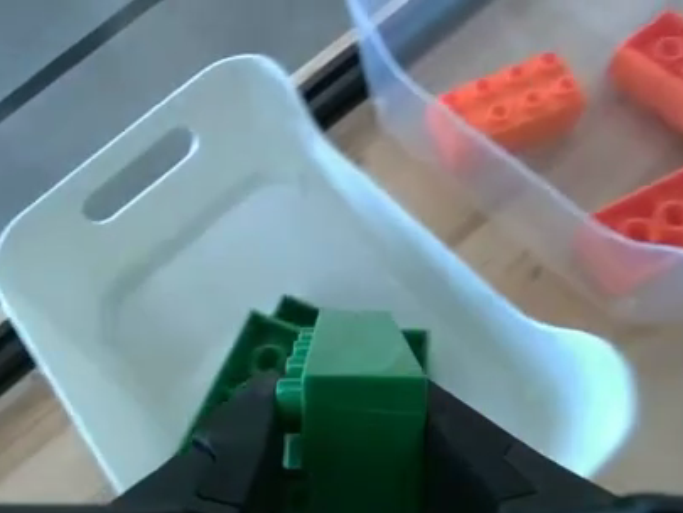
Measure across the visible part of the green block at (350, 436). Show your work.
True size ≈ 1.8 cm
Edges: (303, 434), (423, 441)
Size in pixels = √((423 - 303)² + (441 - 434)²) = 120 px
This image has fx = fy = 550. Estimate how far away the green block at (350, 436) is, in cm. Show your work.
Distance from the camera = focal length × true size / size in pixels = 550 × 1.8 / 120 = 8.2 cm
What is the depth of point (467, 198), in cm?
26.6
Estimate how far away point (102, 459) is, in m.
0.174
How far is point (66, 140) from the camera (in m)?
1.306
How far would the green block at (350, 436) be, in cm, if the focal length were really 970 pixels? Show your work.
Distance from the camera = focal length × true size / size in pixels = 970 × 1.8 / 120 = 14.6 cm
